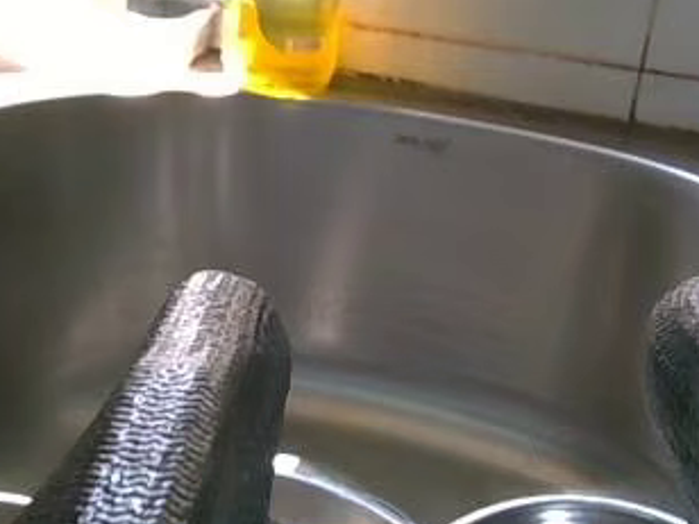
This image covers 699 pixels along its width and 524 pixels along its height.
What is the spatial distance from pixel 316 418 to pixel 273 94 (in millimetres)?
195

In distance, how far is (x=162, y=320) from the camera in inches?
3.54

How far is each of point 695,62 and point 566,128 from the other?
0.288 ft

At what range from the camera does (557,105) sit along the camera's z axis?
569 mm

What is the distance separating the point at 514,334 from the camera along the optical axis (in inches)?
21.22

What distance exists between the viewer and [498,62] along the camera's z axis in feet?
1.871

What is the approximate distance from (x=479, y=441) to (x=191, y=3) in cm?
33.6

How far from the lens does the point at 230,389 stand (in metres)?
0.075

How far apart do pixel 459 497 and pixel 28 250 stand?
0.268 m

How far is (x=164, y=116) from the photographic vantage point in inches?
21.34

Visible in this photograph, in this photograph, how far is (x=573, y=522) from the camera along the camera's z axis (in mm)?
417

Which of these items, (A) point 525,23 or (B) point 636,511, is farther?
(A) point 525,23

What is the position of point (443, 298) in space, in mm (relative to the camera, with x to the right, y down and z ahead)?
(57, 22, 556)

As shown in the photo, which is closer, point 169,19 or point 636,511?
point 636,511

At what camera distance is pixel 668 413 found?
9.9 cm

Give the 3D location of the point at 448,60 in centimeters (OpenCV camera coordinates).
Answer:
(6.3, -12.8, 58.0)

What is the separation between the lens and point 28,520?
0.214 ft

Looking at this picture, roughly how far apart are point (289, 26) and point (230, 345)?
18.58 inches

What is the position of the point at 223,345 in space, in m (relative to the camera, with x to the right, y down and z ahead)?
(-0.011, 0.007, 0.081)

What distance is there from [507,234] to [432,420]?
0.117m

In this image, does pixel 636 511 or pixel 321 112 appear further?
pixel 321 112
